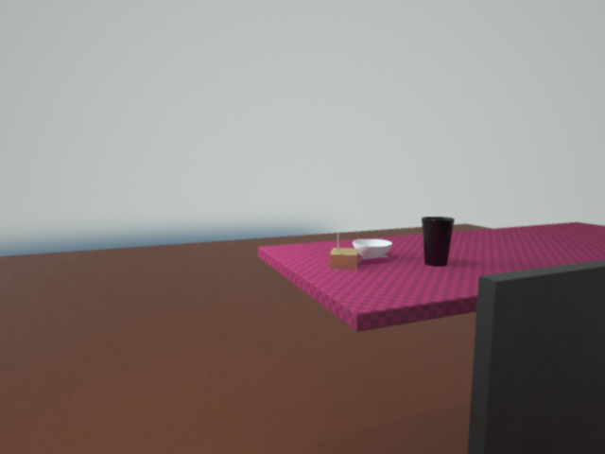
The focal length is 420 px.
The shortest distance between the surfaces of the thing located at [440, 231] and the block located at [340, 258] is 0.145 m.
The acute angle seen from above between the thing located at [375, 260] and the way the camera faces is 70 degrees.
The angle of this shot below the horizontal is 9 degrees.
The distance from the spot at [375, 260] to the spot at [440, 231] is 0.155 m.
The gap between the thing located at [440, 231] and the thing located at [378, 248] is 0.075 m.
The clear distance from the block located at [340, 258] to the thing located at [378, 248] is 0.021 m.
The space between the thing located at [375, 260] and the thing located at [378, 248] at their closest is 0.014 m.
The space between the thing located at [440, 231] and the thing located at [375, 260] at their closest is 0.079 m.
